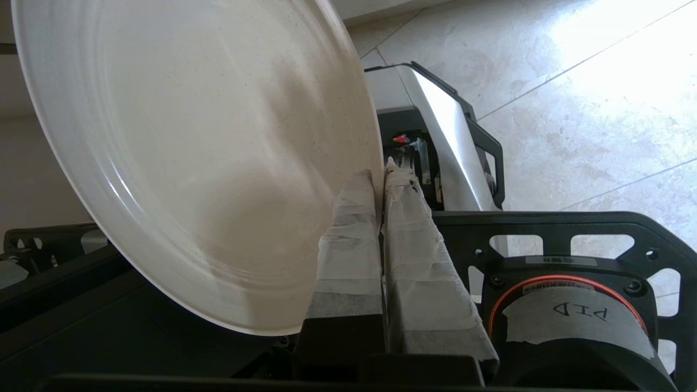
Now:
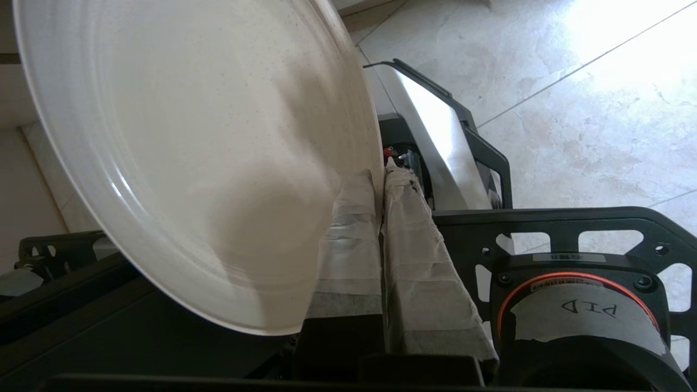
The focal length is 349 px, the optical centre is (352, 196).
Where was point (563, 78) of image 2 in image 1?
[548, 81]
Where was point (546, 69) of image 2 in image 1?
[534, 73]
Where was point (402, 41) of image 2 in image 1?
[415, 46]
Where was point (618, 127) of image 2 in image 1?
[590, 122]
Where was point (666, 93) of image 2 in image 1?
[627, 96]
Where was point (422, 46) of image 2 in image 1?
[432, 50]
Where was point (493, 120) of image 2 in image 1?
[490, 114]
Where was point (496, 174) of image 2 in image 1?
[492, 158]
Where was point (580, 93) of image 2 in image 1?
[561, 94]
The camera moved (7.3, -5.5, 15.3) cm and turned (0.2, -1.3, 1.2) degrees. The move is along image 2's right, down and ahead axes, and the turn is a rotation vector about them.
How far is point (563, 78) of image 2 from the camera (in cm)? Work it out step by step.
In image 1: (548, 81)
Lens distortion: small
Corrected for the turn = (548, 81) rotated by (-0.2, 1.3, -1.2) degrees = (556, 77)
Shift in x = 556 - 563 = -7 px, too small to triangulate
Depth ≈ 71.3 cm
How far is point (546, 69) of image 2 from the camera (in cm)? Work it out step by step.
In image 1: (534, 73)
Lens distortion: small
Corrected for the turn = (534, 73) rotated by (-0.2, 1.3, -1.2) degrees = (541, 69)
Shift in x = 541 - 546 = -5 px, too small to triangulate
Depth ≈ 71.8 cm
